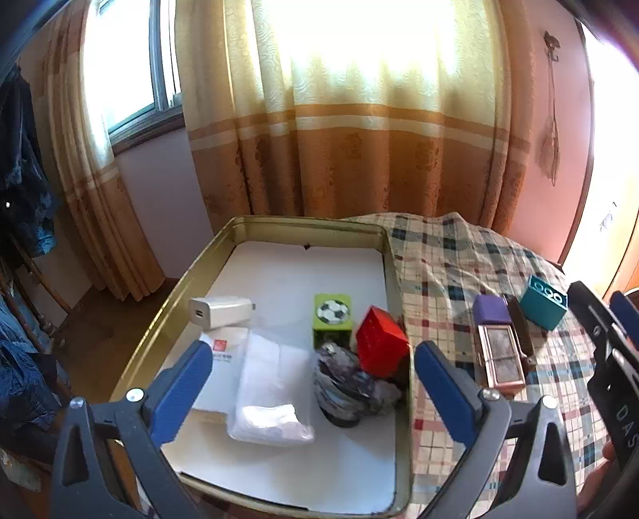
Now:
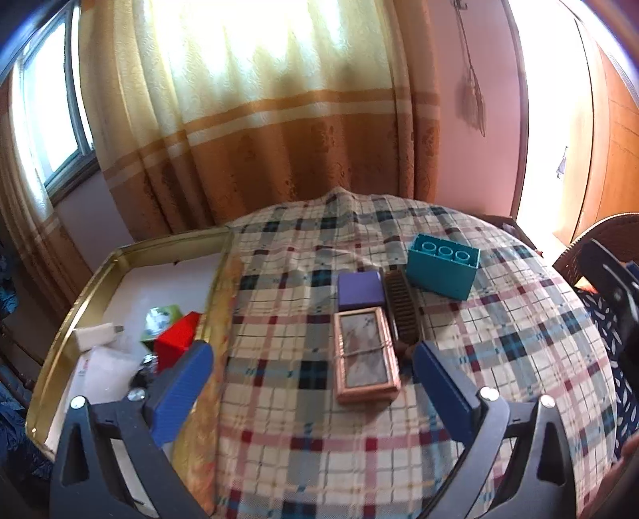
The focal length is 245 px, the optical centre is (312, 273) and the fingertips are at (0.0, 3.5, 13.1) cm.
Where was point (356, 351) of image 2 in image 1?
[500, 357]
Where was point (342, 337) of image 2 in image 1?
[490, 345]
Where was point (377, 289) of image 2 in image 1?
[505, 312]
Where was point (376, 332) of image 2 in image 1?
[510, 344]
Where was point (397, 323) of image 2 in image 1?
[519, 340]
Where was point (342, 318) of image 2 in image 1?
[487, 330]
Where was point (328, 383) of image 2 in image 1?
[476, 380]
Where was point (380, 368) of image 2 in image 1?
[515, 370]
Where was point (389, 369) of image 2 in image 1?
[520, 372]
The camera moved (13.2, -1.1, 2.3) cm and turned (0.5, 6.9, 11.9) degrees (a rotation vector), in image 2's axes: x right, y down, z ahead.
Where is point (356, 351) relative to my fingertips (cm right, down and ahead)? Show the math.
Same point in image 1: (500, 357)
Lens distortion: too large to triangulate
Estimated depth ~ 16.0 cm
Right of the camera ~ 3.0 cm
Down from the camera ~ 5.4 cm
From the fingertips = (right, down, depth) - fingertips = (3.0, 5.4, 16.0) - (0.0, 3.5, 13.1) = (3.0, 1.9, 2.9) cm
Would the fingertips close on that exact spot? no
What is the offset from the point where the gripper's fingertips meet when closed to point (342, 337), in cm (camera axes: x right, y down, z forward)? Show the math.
Same point in image 1: (490, 345)
Lens distortion: too large to triangulate
Estimated depth ~ 17.2 cm
Right of the camera ~ 2.2 cm
Down from the camera ~ 4.7 cm
From the fingertips = (right, down, depth) - fingertips = (2.2, 4.7, 17.2) - (0.0, 3.5, 13.1) = (2.2, 1.2, 4.1) cm
Would the fingertips close on that exact spot? no
